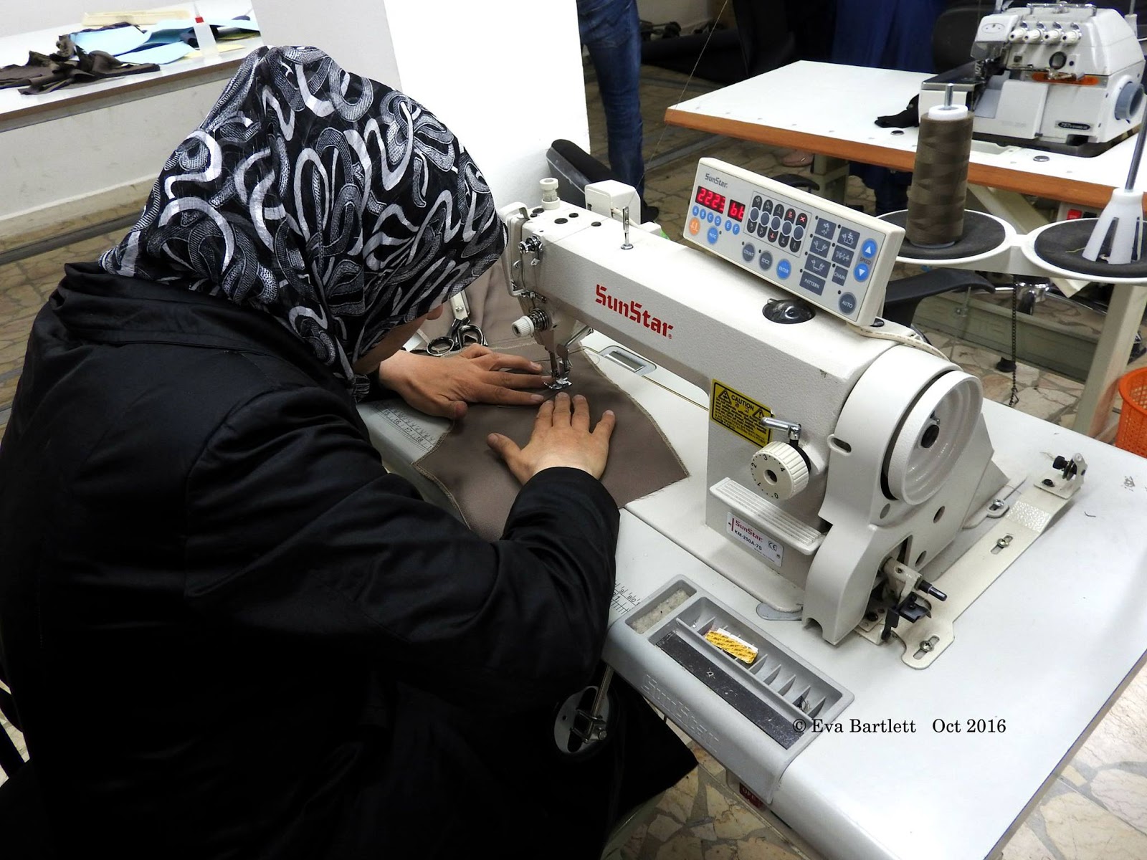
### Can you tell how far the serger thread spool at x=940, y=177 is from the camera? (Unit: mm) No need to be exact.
around 1184mm

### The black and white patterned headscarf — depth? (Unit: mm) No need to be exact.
around 926mm

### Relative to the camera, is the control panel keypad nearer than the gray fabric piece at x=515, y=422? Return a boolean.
true

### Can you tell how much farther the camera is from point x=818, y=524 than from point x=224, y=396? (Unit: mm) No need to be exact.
around 140mm

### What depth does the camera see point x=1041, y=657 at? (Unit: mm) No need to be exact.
around 959mm

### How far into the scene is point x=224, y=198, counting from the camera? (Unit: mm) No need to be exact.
around 898mm

